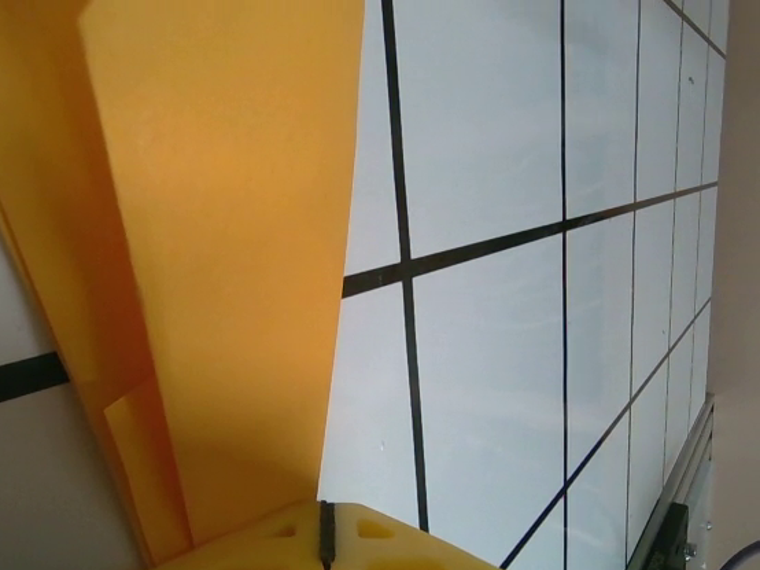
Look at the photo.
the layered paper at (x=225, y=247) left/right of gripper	left
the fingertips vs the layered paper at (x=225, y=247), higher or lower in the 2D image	lower
